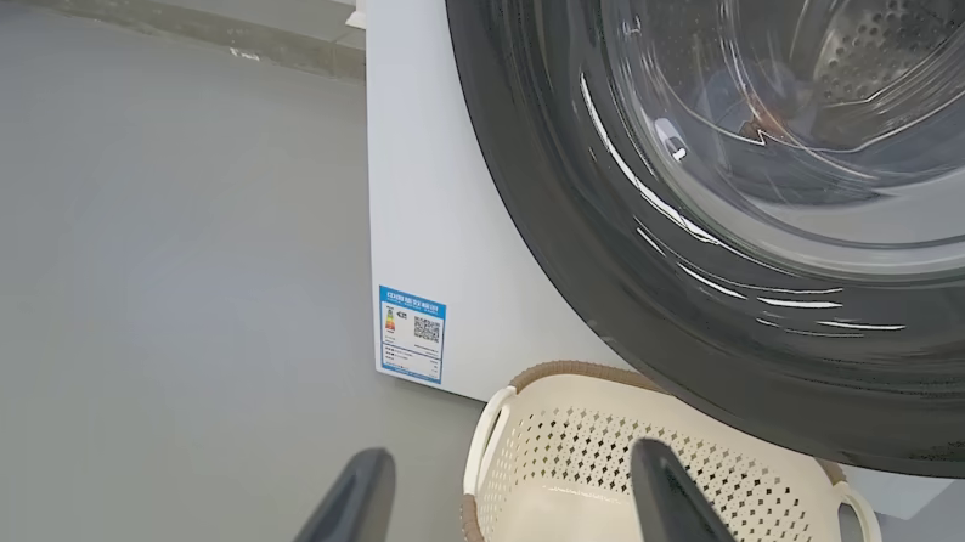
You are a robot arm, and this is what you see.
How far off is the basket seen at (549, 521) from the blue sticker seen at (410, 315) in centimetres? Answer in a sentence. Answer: I'd say 23.0 cm.
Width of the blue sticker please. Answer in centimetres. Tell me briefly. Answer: About 6.3 cm, judging by the image.
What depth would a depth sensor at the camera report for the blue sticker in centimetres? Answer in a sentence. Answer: The camera is 55.9 cm from the blue sticker.
